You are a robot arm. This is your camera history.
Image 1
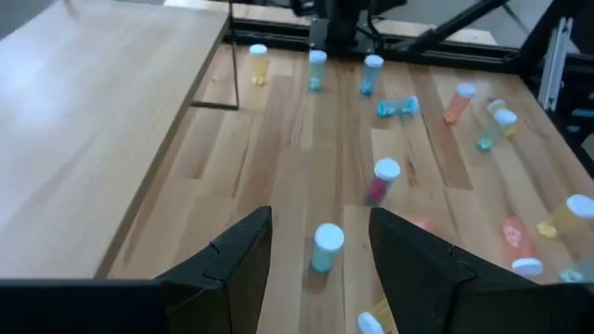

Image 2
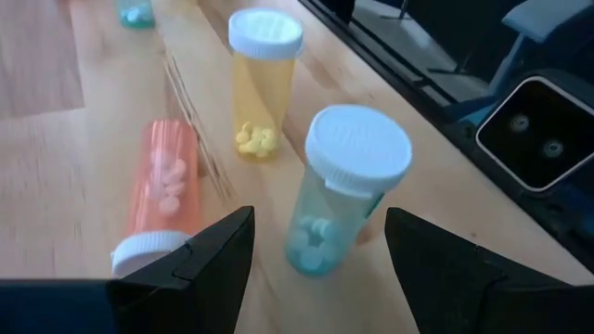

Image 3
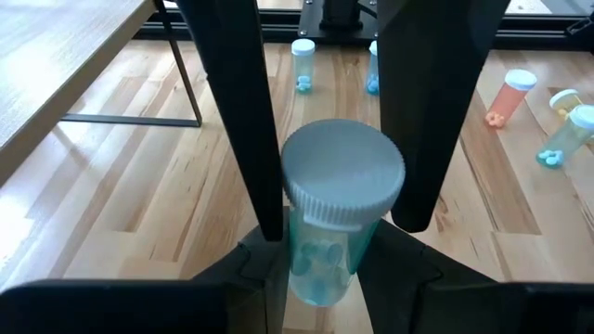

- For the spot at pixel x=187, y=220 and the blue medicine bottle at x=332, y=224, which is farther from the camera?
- The spot at pixel x=187, y=220, I'd say.
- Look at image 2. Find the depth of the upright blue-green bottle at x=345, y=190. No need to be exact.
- 72 mm, roughly.
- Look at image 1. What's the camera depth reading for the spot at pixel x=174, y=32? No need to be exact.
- Around 318 mm.
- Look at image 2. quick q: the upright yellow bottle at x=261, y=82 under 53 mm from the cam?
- No
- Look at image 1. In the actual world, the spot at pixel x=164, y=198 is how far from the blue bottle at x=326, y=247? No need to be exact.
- It comes to 207 mm.
